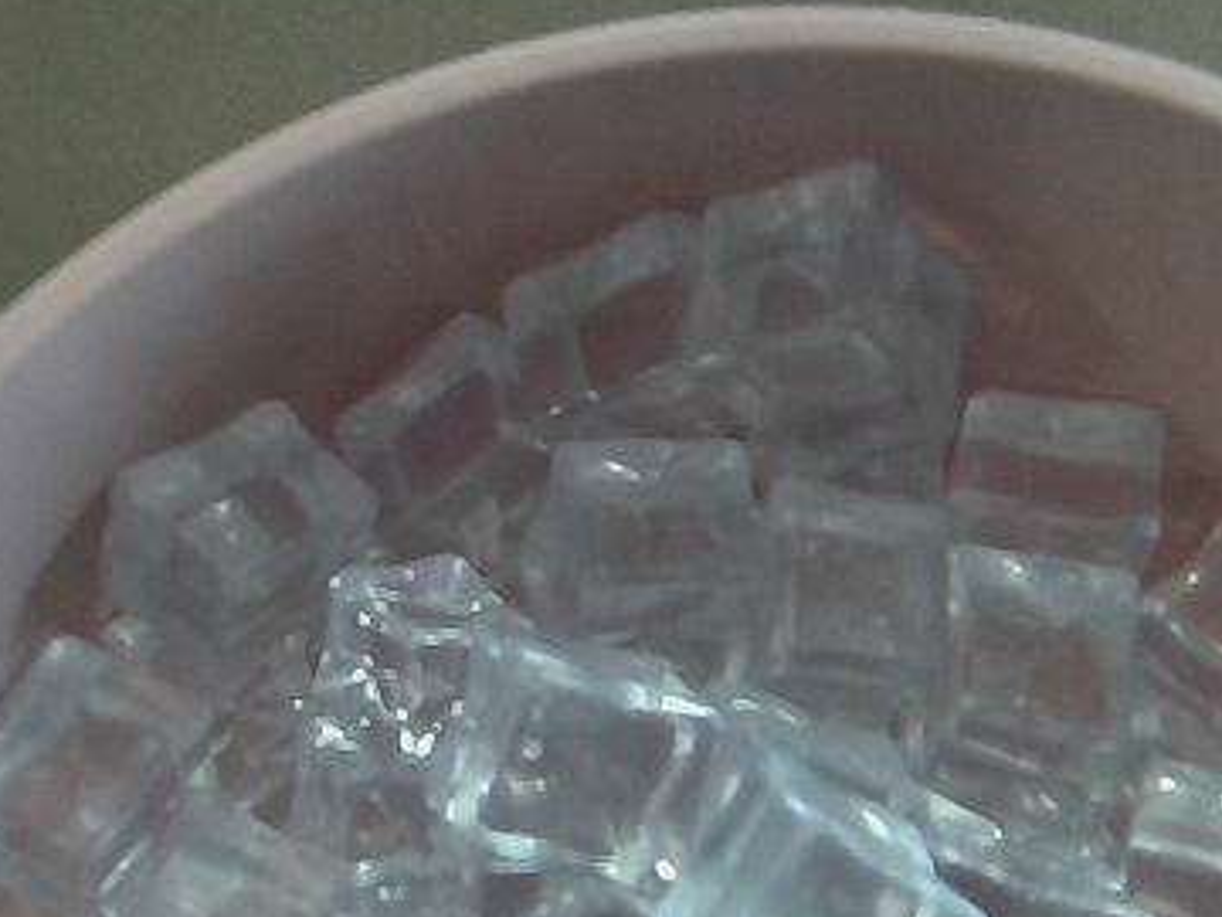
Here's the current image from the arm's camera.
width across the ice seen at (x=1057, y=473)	0.023 meters
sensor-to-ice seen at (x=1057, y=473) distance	0.177 meters
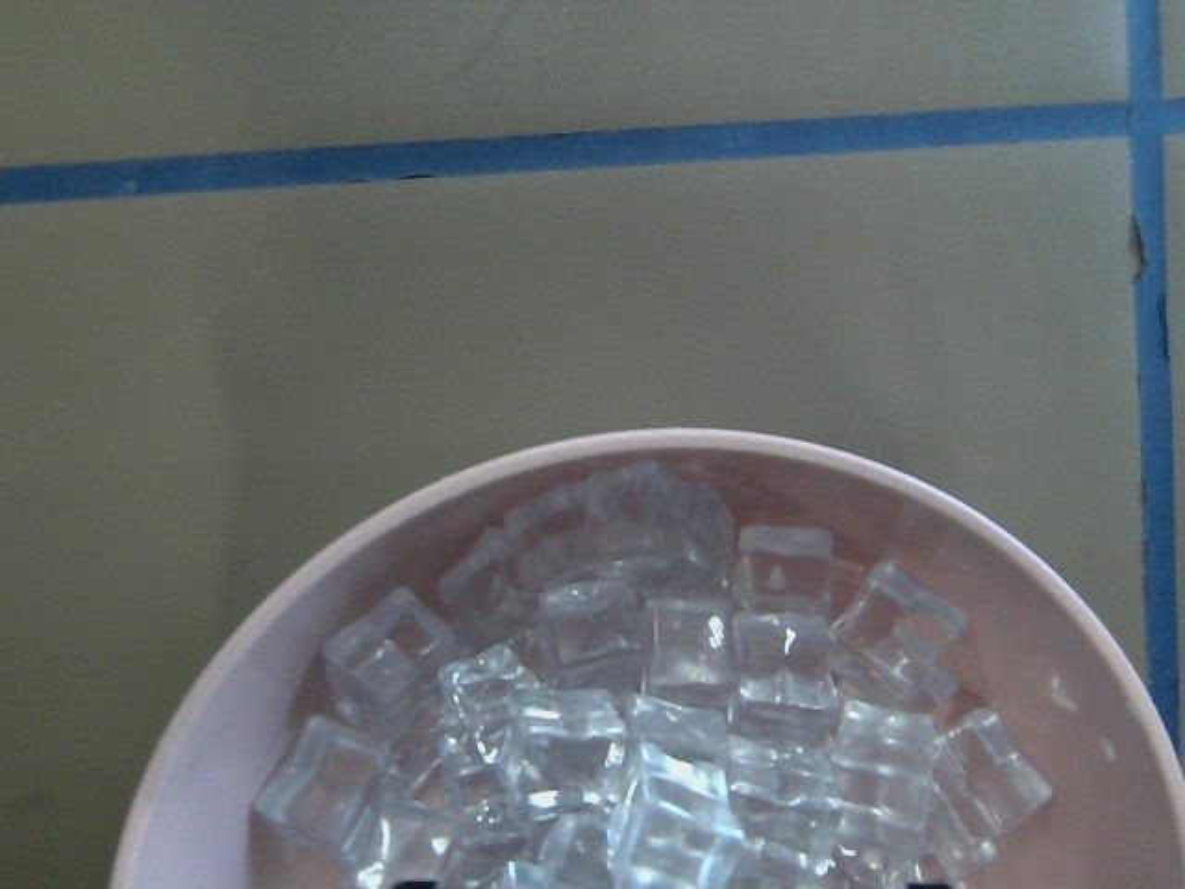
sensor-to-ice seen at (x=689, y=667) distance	0.196 meters
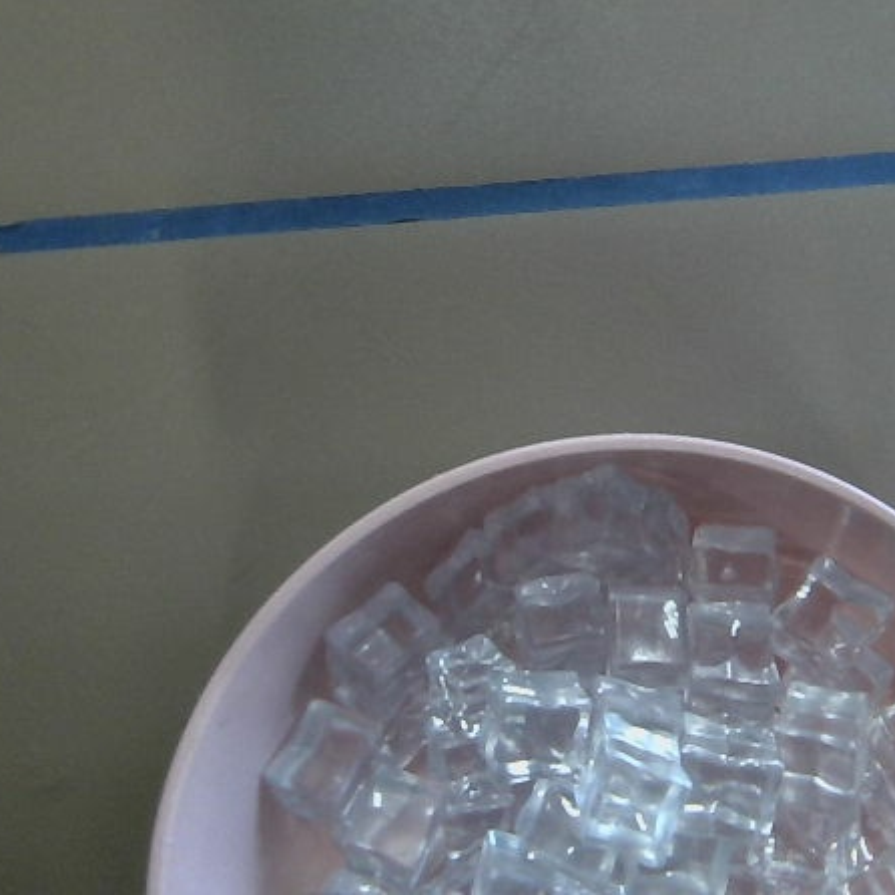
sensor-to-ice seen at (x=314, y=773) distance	0.238 meters
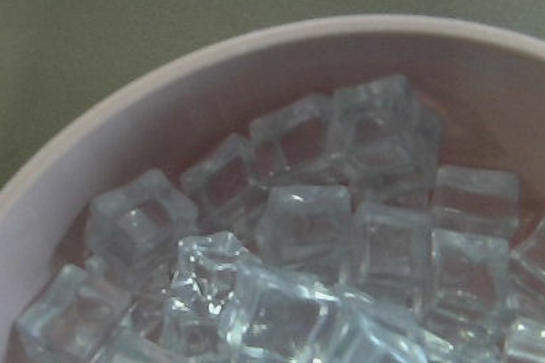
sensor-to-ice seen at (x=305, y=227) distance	0.174 meters
